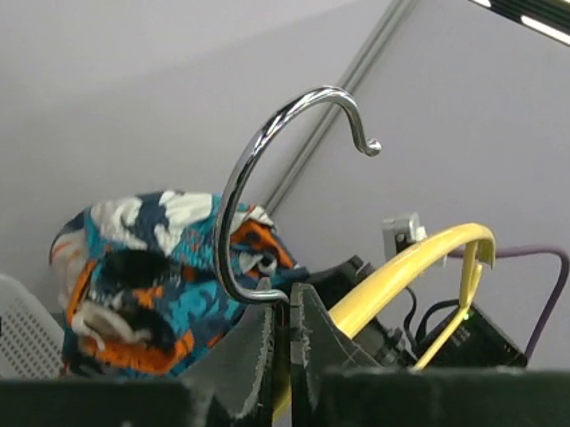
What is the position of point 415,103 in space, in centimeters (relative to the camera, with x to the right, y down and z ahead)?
(26.0, -21.9, 104.5)

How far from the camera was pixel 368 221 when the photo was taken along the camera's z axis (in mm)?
1076

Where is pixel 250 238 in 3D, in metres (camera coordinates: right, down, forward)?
(-0.027, 0.020, 0.413)

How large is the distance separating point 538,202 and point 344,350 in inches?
35.29

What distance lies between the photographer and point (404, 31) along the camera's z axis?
42.42 inches

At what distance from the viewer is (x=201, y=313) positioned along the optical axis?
0.375 metres

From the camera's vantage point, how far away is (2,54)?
0.696m

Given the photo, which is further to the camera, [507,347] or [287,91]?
[287,91]

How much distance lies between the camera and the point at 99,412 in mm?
33

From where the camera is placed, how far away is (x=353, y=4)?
1.022 metres

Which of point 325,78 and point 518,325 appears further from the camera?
point 325,78

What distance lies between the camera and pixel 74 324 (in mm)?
370

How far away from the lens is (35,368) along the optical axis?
81.2 cm

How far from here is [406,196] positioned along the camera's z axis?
3.389 feet

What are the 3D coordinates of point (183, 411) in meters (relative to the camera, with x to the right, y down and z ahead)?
(-0.006, 0.012, 0.033)

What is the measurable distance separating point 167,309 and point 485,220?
71.7cm

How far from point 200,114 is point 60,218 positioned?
0.991 ft

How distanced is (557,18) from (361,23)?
3.301 metres

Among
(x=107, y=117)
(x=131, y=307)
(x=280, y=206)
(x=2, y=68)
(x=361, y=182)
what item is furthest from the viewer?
(x=280, y=206)

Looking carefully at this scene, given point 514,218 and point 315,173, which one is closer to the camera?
point 514,218

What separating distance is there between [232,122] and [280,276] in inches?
25.67

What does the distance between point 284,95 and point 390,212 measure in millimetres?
315

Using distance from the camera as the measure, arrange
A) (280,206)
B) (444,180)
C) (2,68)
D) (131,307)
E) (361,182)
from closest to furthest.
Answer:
(131,307)
(2,68)
(444,180)
(361,182)
(280,206)
